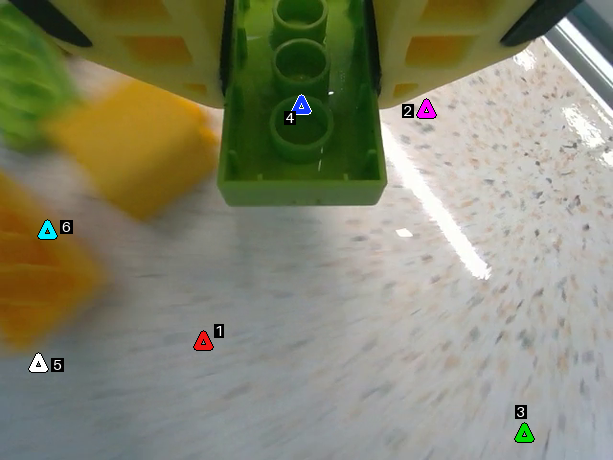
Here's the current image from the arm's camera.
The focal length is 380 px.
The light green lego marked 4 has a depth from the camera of 75 millimetres.
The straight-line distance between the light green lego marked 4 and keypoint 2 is 95 millimetres.
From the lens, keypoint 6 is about 121 millimetres away.
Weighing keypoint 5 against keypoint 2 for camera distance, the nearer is keypoint 5.
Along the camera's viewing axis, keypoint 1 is 130 millimetres out.
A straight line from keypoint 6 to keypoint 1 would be 63 millimetres long.
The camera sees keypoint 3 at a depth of 123 millimetres.
